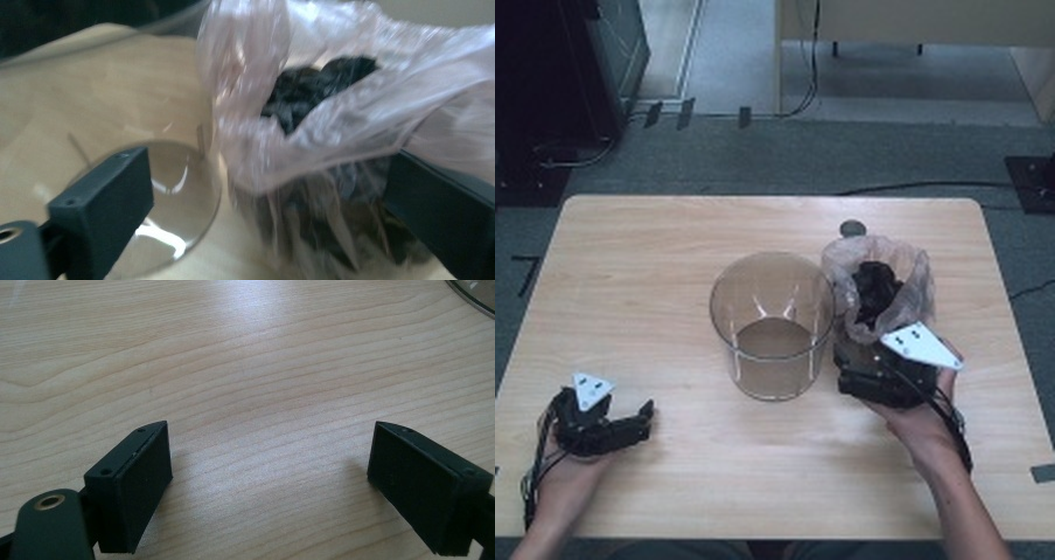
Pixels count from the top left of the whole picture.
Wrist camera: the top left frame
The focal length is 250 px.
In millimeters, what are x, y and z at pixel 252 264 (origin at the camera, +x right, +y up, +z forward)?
(4, -91, 186)

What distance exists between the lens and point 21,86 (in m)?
0.391

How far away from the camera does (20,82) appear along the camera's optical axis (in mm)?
404

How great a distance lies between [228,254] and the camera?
19.0 cm

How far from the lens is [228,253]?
0.628 feet

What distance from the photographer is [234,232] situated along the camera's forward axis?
0.204 meters

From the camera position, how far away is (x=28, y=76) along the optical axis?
41.9 centimetres

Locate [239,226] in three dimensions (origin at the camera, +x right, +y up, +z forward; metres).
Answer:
(-0.007, -0.071, 0.207)

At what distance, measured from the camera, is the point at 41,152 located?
0.284 m

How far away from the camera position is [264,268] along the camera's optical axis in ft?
0.601
